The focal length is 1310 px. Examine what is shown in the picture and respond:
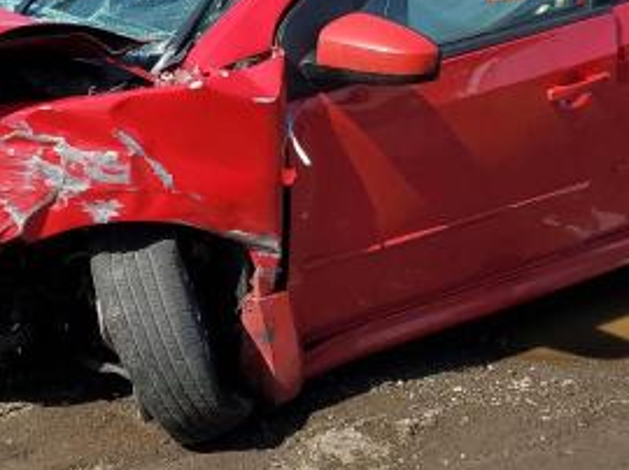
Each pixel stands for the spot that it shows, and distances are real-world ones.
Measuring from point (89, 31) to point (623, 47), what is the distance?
1733mm

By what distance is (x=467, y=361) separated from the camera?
4.15 m

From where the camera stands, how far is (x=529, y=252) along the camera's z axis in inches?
161

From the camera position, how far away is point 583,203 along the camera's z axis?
13.6 feet

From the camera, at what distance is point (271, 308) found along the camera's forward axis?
3399mm

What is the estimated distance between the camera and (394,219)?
364cm

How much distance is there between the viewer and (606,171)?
4.17 metres

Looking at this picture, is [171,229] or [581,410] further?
[581,410]

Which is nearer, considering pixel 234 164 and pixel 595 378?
pixel 234 164

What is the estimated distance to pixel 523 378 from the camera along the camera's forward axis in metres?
4.08

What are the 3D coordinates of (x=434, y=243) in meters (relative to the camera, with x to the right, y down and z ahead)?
(0.34, 0.02, 3.78)

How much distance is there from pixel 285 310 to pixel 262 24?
743 millimetres

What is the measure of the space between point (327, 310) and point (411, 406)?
0.45m

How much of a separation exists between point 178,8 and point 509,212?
1169 millimetres

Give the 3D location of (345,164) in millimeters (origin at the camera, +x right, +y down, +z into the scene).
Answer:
(82, -188, 3479)

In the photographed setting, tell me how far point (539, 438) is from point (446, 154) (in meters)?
0.83

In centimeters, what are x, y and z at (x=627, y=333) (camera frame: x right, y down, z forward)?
(104, 33, 448)

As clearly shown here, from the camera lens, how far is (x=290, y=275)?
345 cm

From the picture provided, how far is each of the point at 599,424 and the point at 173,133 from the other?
1559 millimetres

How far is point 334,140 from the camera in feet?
11.3

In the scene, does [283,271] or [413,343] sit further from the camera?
[413,343]
